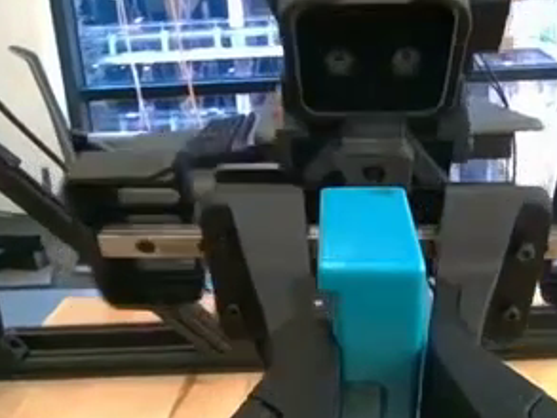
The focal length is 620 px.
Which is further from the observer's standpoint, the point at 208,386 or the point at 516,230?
the point at 208,386

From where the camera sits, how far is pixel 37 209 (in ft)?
1.704

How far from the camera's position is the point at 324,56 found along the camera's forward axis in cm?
17.4

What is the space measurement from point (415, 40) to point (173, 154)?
3.12 inches

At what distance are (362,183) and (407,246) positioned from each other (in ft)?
0.312

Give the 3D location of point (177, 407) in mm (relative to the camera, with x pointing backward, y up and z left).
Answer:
(-503, -162, 81)

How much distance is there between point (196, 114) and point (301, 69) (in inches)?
129.76

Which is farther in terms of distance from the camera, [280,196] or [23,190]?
[23,190]

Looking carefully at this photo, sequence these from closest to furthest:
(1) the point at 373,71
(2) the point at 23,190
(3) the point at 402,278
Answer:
(3) the point at 402,278
(1) the point at 373,71
(2) the point at 23,190

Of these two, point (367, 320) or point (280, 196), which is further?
point (280, 196)

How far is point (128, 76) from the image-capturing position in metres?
3.396

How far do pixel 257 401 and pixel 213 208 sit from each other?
102 mm

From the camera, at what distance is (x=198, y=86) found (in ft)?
11.031

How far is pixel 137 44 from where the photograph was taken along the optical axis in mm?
3354

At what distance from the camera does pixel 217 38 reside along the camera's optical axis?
10.828 feet

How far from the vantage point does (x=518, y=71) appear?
10.781 feet

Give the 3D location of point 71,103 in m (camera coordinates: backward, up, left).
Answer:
(-3.429, 0.564, 1.104)

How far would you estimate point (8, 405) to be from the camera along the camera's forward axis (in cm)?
52.4

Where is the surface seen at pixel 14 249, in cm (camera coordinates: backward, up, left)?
(-253.5, -16.5, 104.7)

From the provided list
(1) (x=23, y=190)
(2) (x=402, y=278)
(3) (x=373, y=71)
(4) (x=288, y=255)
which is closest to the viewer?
(2) (x=402, y=278)

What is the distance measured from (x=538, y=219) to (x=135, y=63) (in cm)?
340.7

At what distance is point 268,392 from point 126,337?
1.796 feet

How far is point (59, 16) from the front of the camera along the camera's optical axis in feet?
10.744
